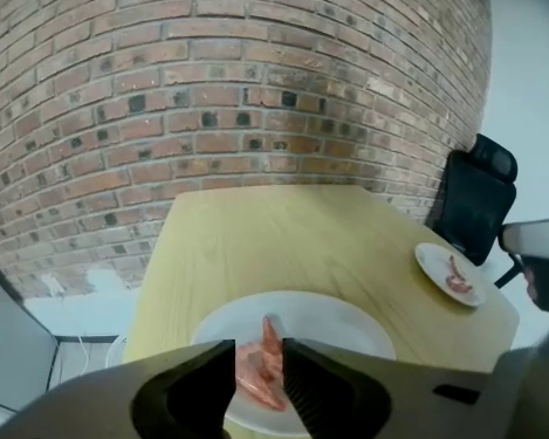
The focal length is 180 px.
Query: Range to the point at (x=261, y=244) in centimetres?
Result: 27.3 centimeters
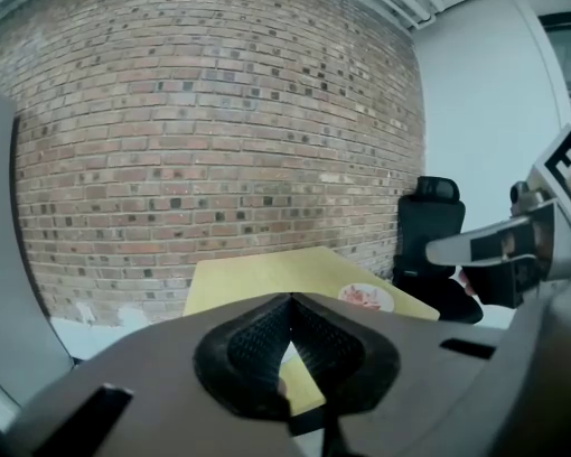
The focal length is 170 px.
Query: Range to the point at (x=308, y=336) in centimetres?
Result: 9.3 centimeters
